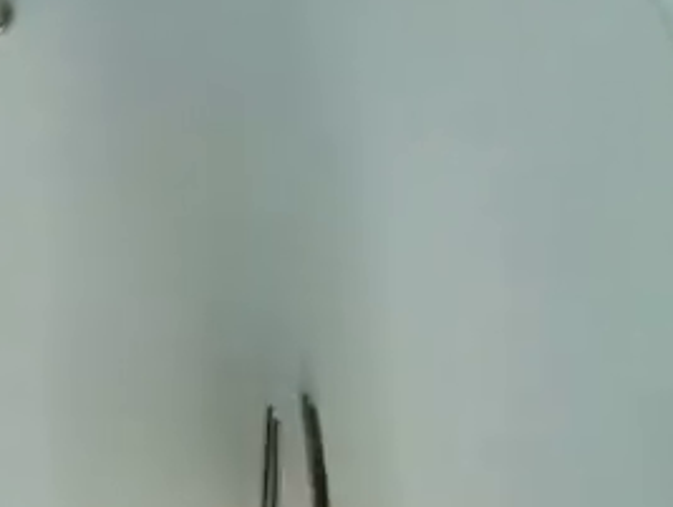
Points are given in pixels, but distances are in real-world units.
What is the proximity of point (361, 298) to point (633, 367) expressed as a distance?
0.355 feet

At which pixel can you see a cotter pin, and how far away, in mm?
(270, 488), 137 mm

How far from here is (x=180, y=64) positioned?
6.64 inches

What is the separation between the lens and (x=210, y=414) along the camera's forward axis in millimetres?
140

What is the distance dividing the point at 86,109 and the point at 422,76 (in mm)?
117

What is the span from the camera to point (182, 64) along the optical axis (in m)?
0.169

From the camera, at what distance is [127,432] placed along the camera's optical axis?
0.133m

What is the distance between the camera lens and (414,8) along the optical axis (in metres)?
0.196

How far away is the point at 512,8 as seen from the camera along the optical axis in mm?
208

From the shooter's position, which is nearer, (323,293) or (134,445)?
(134,445)

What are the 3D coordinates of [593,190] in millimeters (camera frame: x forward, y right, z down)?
(189, 100, -26)

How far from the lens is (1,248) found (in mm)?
140

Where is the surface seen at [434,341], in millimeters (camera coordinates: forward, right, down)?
(159, 30, 26)

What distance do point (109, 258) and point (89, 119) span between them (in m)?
0.049

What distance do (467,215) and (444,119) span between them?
0.117 feet

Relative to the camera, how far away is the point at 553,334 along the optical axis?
0.552 ft

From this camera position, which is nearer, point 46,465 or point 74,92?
point 46,465
